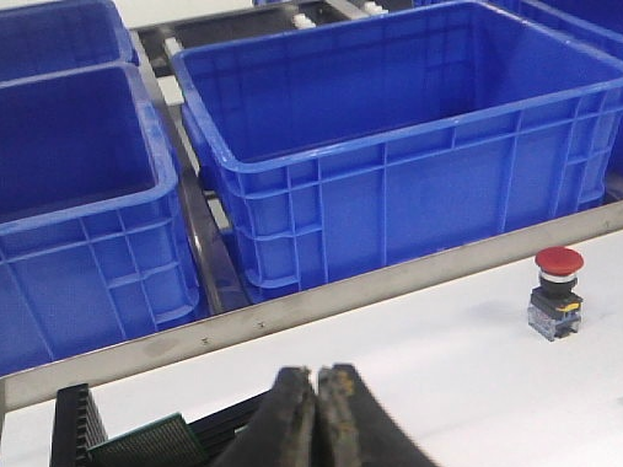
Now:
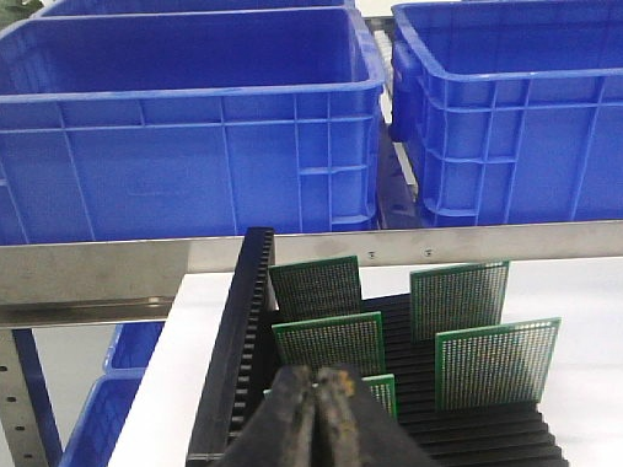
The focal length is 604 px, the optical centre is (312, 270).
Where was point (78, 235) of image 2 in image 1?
out of view
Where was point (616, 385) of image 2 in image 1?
[446, 446]
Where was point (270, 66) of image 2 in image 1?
[54, 135]
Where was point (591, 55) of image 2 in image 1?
[376, 74]
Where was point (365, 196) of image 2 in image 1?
[185, 286]
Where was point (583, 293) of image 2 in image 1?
[406, 337]
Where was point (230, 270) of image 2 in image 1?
[57, 395]
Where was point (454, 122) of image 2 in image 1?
[256, 205]
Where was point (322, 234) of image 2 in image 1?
[149, 336]
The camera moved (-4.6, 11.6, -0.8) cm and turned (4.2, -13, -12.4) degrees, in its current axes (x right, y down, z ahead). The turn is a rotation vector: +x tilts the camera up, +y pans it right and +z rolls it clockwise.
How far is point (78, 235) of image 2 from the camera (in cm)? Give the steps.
Match in image 1: out of view, so can't triangulate
Depth ≈ 58.3 cm
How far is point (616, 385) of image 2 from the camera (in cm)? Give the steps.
Match in image 1: (446, 446)
Lens distortion: small
With the camera's turn undone = (446, 446) rotated by (-4.2, 13, 12.4) degrees = (553, 554)
Parallax in y = 554 - 385 = 169 px
Pixels from centre = 554 - 270 = 284 px
Depth = (focal length · move down - pixels from centre · move ahead) / parallax = (604 · 11.6 - 284 · (-0.8)) / 169 = (7006.4 - (-227.2)) / 169 = 7233.6 / 169 = 42.8 cm
